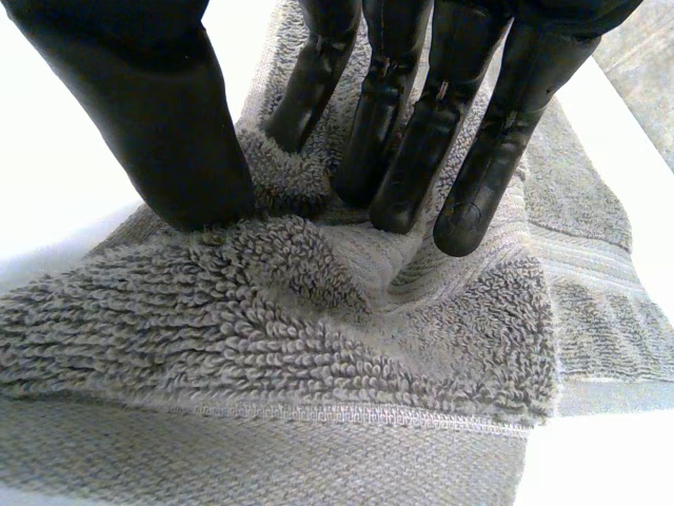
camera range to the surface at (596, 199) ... 29 centimeters
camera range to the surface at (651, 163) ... 52 centimeters
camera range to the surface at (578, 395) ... 18 centimeters
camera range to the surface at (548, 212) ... 25 centimeters
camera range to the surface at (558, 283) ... 22 centimeters
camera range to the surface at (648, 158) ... 53 centimeters
